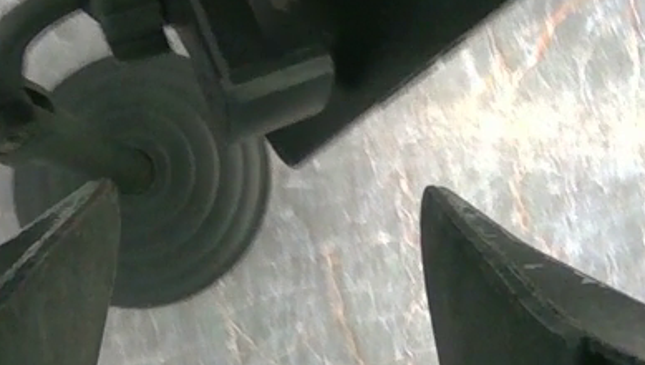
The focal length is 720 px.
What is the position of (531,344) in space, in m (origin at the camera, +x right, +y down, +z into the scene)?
(0.024, 0.019, 0.088)

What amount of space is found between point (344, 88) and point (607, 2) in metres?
0.222

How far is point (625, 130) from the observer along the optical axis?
0.319 metres

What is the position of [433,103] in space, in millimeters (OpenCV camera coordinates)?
(49, -35, 321)

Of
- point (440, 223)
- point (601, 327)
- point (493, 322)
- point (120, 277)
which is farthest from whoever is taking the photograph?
point (120, 277)

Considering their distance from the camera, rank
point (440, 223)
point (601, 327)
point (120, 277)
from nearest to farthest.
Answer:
point (601, 327), point (440, 223), point (120, 277)

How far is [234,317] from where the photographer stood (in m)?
0.311

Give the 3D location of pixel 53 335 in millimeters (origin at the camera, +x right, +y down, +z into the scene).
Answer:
(-40, 23, 107)

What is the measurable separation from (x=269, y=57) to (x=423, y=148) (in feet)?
0.631

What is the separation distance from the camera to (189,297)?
1.019 feet

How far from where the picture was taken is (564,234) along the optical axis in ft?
1.033

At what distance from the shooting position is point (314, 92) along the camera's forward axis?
5.46 inches

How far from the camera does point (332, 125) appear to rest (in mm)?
169

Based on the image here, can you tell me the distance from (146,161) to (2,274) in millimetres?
216

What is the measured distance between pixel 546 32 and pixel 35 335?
0.279 meters

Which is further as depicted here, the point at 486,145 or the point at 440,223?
the point at 486,145

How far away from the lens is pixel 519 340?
0.092m

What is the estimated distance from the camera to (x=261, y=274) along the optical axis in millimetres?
313

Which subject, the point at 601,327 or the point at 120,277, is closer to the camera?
the point at 601,327

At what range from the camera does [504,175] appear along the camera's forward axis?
1.041ft

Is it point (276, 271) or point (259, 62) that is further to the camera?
point (276, 271)

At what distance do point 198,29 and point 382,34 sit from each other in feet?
0.118

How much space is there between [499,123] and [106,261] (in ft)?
0.720
